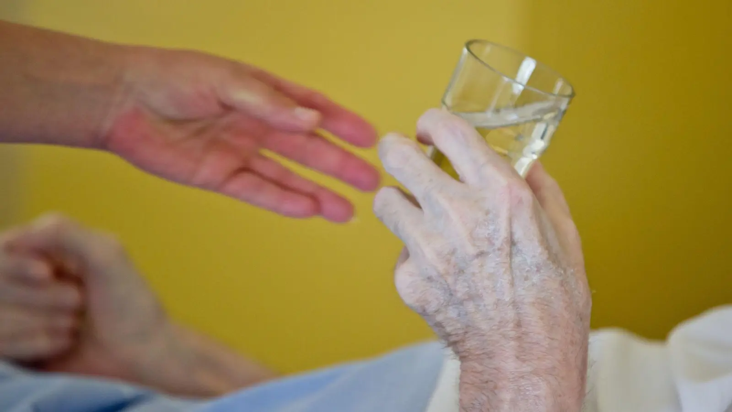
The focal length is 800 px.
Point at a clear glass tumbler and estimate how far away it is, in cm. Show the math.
Pixel: (507, 101)
Edge pixels: (460, 62), (551, 139)
Size in pixels = √((551 − 460)² + (139 − 62)²) = 119 px
Real size ≈ 7.3 cm
Depth = focal length × real size ÷ size in pixels = 800 × 7.3 ÷ 119 = 49.1 cm
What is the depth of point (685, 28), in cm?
69.1
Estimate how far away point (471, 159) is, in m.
0.474
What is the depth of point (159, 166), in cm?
59.5
